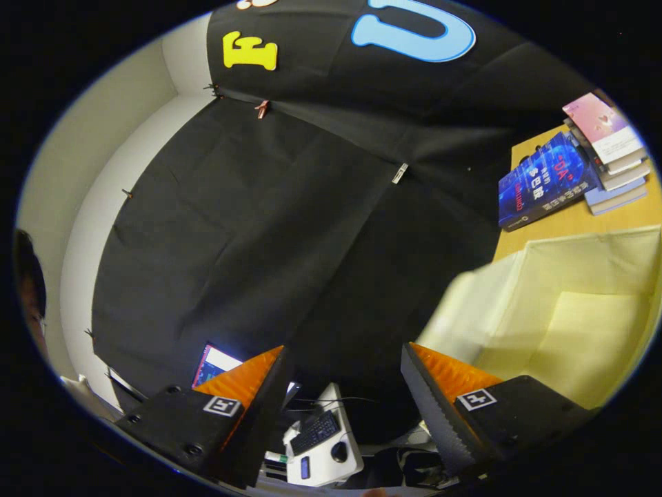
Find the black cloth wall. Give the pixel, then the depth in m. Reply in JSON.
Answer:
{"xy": [258, 228], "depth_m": 0.815}

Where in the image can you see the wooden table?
(648, 208)

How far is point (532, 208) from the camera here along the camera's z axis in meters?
0.31

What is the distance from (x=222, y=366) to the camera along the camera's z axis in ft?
2.01

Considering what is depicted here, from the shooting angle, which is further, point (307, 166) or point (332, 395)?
point (307, 166)

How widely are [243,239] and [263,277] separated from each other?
18.0cm

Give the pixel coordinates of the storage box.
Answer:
(579, 304)

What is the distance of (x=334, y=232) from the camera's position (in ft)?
2.75

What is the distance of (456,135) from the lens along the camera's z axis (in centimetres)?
65.9

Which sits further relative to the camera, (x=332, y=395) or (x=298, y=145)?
(x=298, y=145)

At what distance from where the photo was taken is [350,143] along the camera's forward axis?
2.911 feet

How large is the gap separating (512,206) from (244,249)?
2.789ft

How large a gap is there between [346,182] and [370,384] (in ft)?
3.11

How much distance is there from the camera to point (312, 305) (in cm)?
80.3

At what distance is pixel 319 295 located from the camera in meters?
0.81

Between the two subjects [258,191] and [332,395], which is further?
[258,191]

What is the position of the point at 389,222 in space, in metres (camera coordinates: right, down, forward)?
(0.224, -0.116, 0.850)

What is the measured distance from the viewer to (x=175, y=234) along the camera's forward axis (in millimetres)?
801

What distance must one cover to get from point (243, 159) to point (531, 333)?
3.537ft

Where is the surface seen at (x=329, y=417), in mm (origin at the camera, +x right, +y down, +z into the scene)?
(-19, 654, 557)
